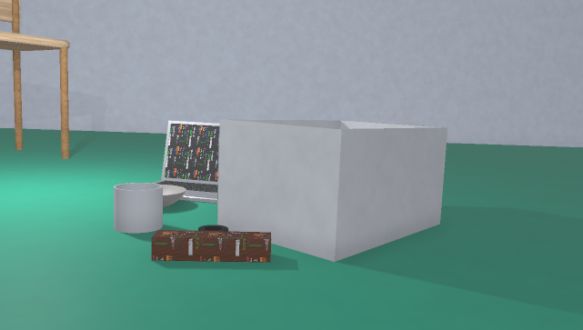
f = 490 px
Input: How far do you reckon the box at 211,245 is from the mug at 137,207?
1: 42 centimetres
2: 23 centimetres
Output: 2
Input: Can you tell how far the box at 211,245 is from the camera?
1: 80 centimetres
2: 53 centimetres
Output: 1
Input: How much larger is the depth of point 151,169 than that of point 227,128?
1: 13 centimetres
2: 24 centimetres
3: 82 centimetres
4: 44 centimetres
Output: 3
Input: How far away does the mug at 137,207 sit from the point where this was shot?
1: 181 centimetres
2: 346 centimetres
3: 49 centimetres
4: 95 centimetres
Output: 4
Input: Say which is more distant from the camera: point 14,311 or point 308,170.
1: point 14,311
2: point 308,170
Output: 2
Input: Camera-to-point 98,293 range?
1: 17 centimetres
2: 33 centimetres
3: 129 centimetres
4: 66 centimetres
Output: 4
